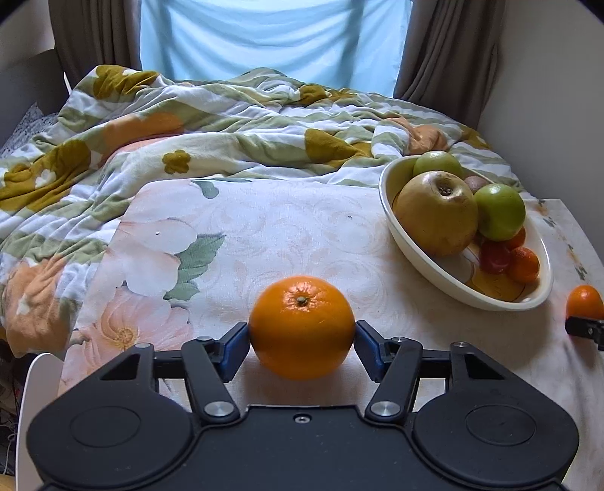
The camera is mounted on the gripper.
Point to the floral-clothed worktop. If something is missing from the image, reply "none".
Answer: column 287, row 234
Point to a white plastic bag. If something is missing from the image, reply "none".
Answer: none
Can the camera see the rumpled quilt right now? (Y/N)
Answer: Y
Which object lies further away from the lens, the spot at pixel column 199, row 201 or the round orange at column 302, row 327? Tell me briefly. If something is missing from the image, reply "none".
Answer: It would be the spot at pixel column 199, row 201.
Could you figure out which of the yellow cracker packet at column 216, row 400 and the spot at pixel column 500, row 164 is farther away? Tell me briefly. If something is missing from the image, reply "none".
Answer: none
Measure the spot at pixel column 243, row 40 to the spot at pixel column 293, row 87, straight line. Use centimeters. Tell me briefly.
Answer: Around 47.8 cm.
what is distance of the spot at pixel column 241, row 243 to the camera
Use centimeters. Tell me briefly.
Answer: That's 21.8 cm.
